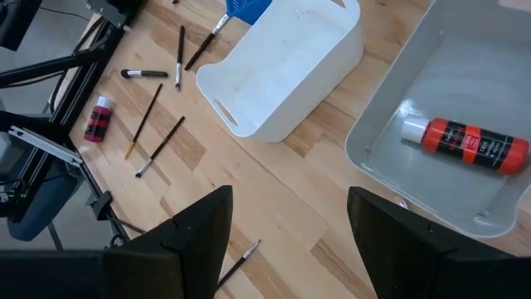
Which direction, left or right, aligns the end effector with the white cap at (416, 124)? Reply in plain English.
Right, judging by the image.
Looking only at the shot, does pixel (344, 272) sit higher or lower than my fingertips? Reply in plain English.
Pixel (344, 272) is lower in the shot.
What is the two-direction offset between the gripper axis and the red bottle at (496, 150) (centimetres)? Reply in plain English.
Go 19.6 cm right and 2.8 cm down.
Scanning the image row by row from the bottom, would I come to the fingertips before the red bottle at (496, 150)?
Yes.
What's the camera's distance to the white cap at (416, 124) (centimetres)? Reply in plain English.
That's 27.9 cm.
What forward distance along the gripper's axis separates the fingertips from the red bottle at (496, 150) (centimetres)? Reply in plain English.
12.9 cm more.
